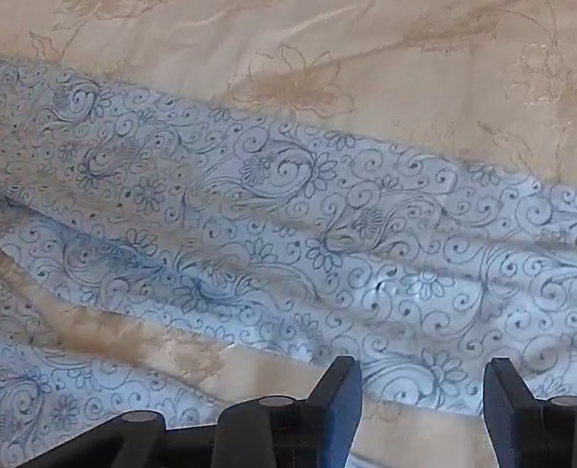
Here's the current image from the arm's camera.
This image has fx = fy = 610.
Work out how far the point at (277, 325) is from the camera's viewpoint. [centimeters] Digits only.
28.2
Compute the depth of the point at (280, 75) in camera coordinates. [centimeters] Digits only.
35.6
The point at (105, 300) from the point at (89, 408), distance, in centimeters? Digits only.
5.8
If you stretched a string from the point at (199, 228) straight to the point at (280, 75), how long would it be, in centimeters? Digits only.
10.5
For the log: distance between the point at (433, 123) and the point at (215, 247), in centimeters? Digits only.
12.9
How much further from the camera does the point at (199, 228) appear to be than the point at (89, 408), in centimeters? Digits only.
4.2
